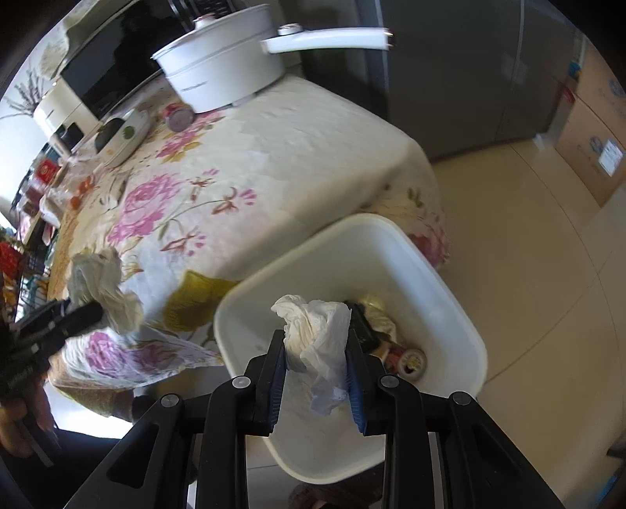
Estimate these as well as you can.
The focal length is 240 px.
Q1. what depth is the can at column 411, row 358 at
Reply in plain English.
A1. The z-distance from the camera to the can at column 411, row 358 is 0.336m.

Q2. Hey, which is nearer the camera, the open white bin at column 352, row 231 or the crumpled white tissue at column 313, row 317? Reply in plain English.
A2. Of the open white bin at column 352, row 231 and the crumpled white tissue at column 313, row 317, the shallower in depth is the crumpled white tissue.

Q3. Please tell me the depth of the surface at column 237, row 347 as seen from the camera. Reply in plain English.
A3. Relative to the camera, the surface at column 237, row 347 sits at a depth of 0.248m.

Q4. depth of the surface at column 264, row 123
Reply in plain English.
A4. Measured from the camera, the surface at column 264, row 123 is 0.285m away.

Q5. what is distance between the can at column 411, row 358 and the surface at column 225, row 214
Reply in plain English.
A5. From the can at column 411, row 358 to the surface at column 225, row 214 it is 0.324m.

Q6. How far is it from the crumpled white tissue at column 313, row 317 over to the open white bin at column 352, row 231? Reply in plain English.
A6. The distance separating the crumpled white tissue at column 313, row 317 and the open white bin at column 352, row 231 is roughly 0.165m.

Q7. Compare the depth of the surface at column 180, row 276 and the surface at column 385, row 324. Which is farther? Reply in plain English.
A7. In this photo, of the surface at column 180, row 276 and the surface at column 385, row 324, the more distant one is the surface at column 385, row 324.

